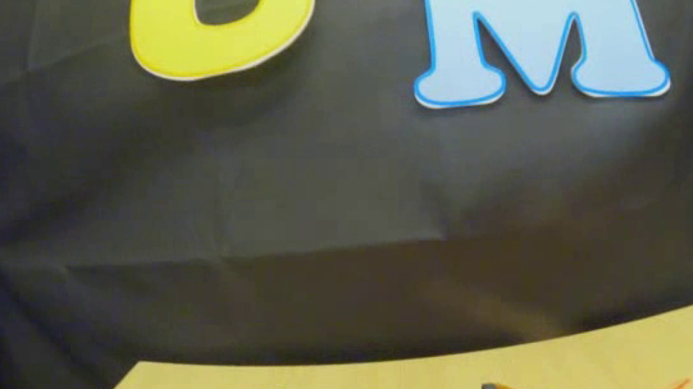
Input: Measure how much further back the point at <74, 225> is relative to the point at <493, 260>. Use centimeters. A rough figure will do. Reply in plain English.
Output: Around 8 cm, I think.
